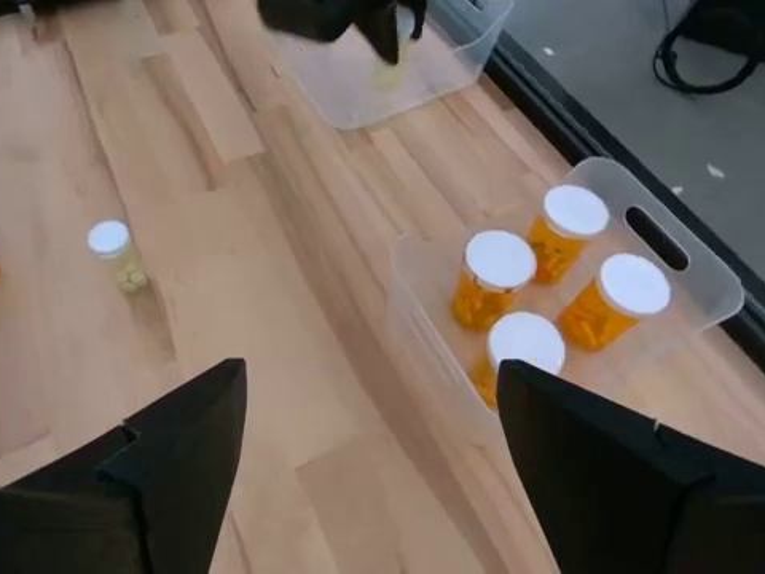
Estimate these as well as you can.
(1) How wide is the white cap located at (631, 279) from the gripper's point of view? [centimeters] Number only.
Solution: 4.5
